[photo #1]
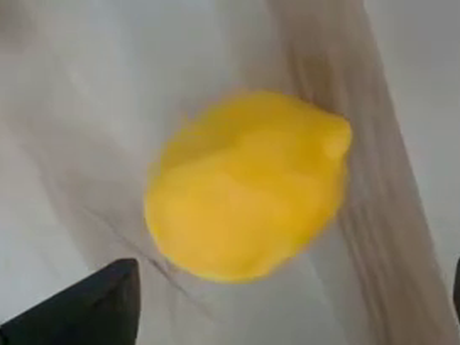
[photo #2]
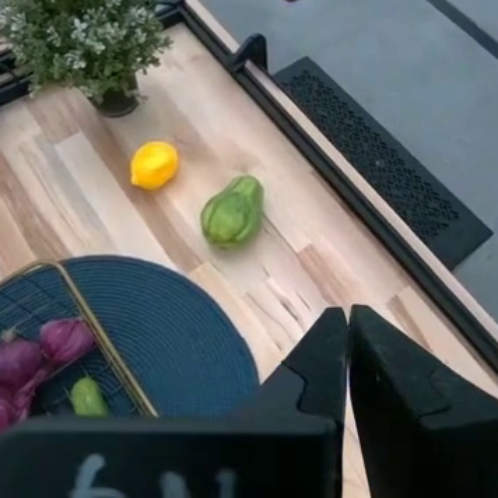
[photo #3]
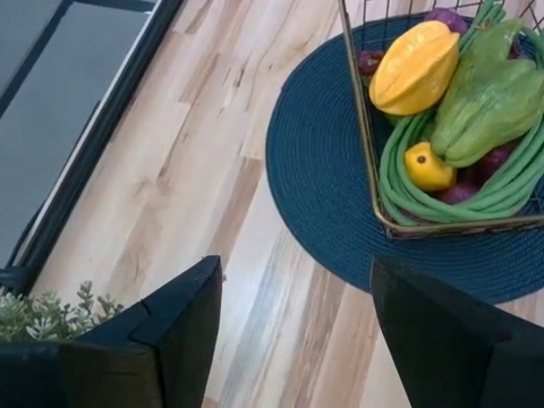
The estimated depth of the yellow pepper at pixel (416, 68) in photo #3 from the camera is 14 inches.
